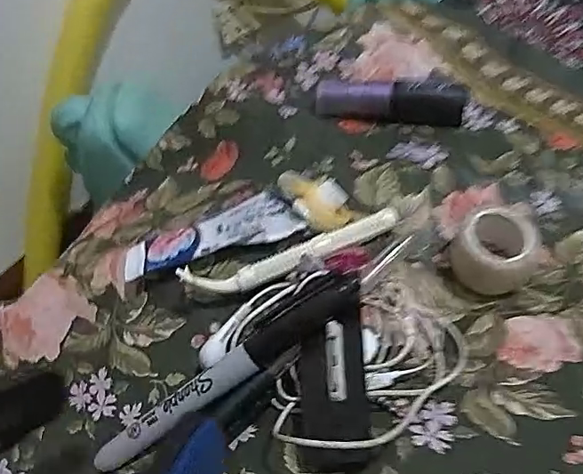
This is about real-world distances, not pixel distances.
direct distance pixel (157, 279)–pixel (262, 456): 9.6 cm.
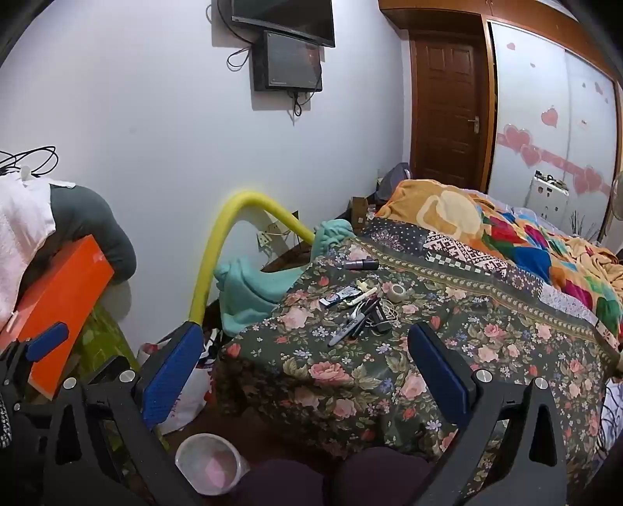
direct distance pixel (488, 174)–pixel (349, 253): 191.3 cm.
